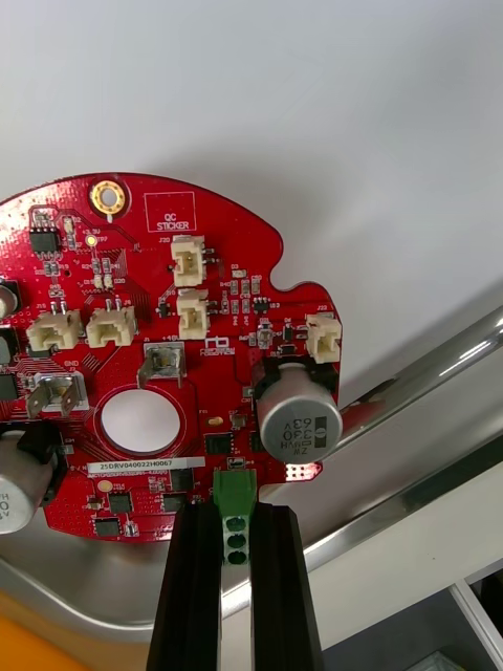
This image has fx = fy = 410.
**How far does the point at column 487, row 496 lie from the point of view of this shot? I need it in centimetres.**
16.9 centimetres

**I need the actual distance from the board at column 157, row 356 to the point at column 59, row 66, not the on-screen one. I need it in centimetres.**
7.6 centimetres

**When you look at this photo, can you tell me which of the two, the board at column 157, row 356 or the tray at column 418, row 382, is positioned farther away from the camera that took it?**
the tray

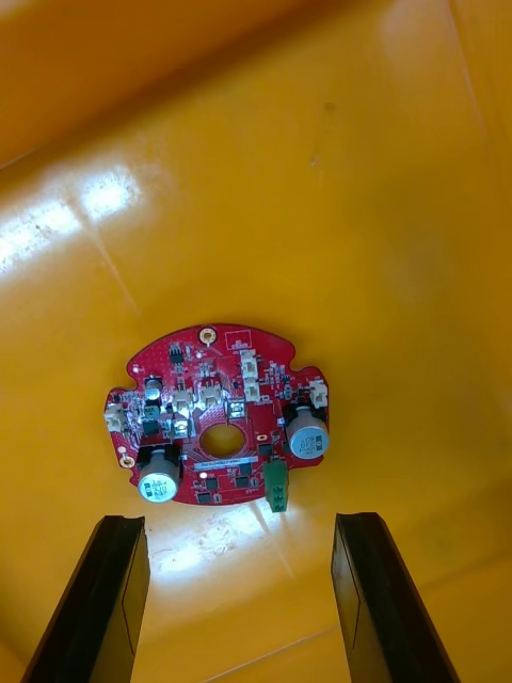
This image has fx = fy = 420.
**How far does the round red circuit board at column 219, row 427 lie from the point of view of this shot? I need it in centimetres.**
17.9 centimetres

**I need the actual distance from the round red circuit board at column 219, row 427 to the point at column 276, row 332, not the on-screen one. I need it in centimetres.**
4.7 centimetres

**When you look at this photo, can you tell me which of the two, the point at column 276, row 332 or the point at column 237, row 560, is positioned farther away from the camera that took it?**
the point at column 237, row 560

